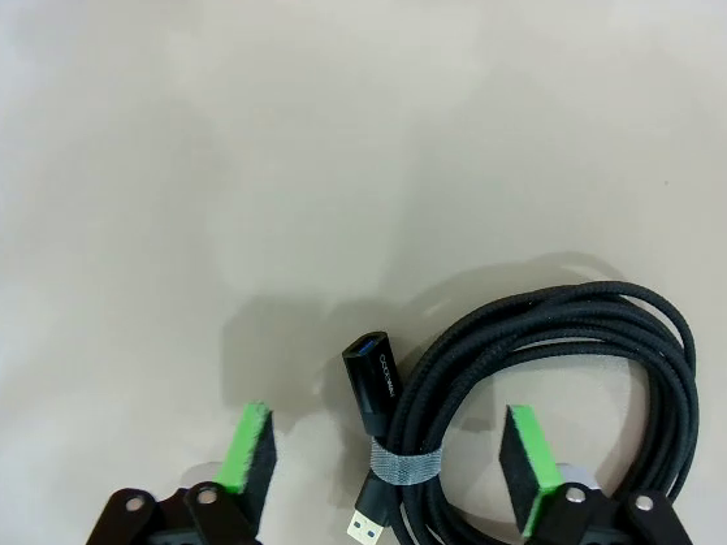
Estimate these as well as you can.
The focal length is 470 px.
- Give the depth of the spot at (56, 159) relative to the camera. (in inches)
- 6.0 in
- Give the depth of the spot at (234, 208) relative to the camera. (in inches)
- 6.0 in
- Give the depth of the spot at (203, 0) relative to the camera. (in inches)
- 5.6 in
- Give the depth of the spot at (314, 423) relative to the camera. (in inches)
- 6.4 in
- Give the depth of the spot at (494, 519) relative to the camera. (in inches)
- 6.5 in
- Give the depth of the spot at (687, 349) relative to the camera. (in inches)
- 5.5 in
